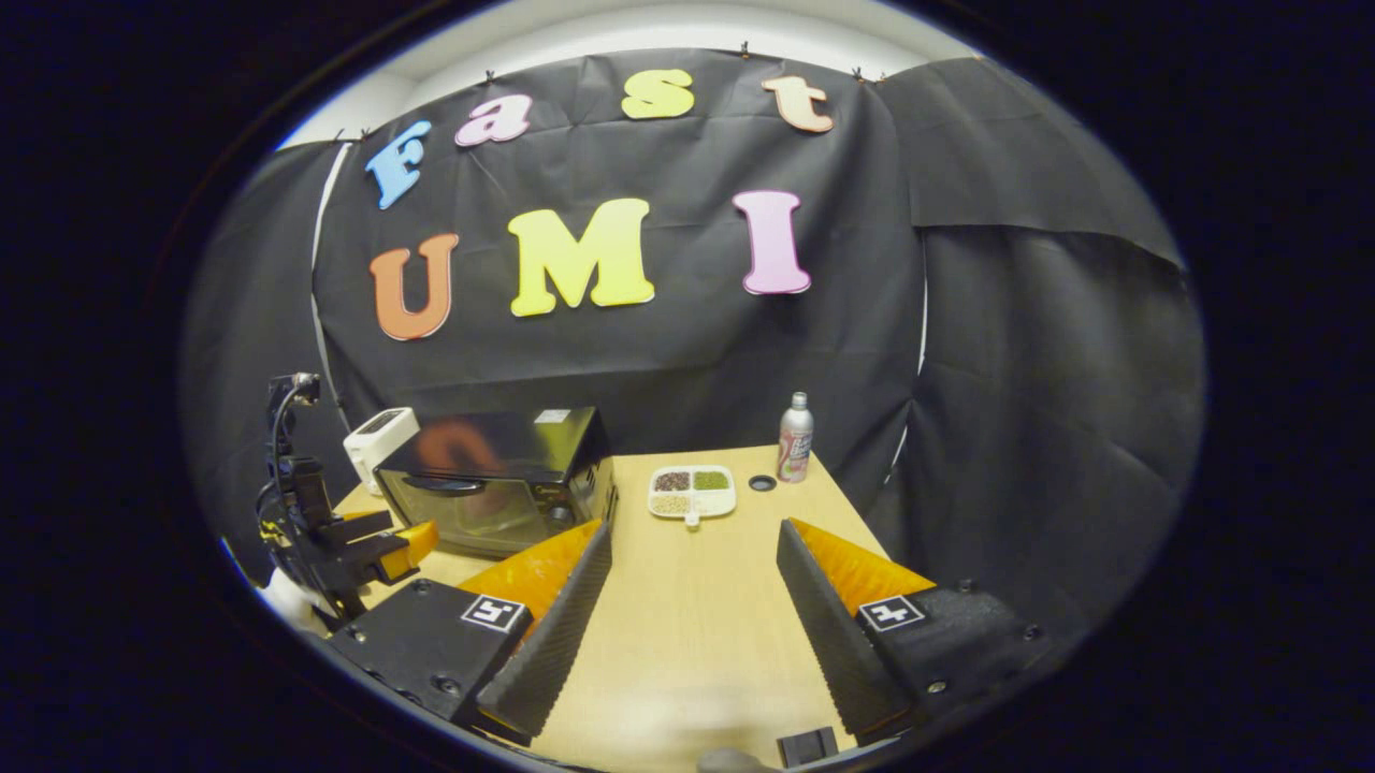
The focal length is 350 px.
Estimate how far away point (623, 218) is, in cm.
69.6
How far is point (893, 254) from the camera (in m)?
0.74
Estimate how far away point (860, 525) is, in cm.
49.4
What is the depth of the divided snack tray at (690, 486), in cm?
64.0
